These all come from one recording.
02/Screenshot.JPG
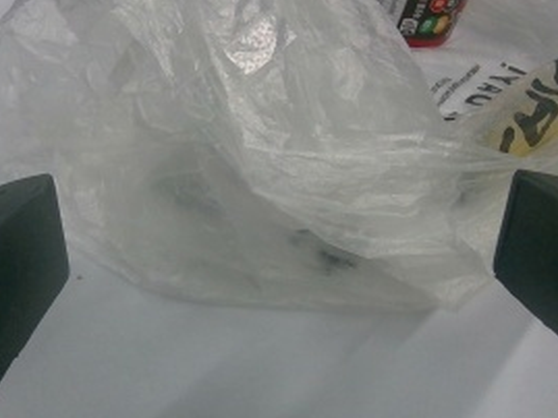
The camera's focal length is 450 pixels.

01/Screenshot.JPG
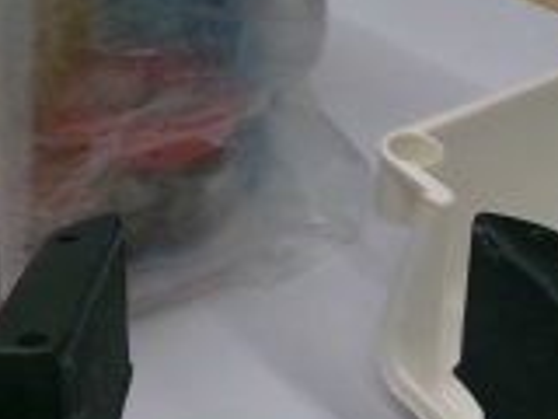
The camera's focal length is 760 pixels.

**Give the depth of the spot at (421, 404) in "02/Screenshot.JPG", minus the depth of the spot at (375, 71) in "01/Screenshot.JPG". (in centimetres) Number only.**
-29.8

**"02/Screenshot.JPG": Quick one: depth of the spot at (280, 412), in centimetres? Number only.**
13.0

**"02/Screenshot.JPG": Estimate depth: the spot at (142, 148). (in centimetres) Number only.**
13.9

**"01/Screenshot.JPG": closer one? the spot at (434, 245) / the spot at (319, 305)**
spot at (434, 245)

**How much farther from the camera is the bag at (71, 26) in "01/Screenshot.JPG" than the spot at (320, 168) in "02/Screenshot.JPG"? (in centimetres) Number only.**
11.4

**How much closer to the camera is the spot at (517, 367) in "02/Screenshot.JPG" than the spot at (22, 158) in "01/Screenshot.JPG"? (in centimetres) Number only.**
6.5

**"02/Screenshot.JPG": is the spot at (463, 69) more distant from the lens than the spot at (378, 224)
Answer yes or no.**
yes

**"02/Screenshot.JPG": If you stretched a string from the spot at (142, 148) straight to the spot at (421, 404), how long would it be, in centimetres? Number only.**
11.6

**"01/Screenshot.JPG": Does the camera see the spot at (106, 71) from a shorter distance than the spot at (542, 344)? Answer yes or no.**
no

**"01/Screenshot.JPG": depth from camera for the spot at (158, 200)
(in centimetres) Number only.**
25.9

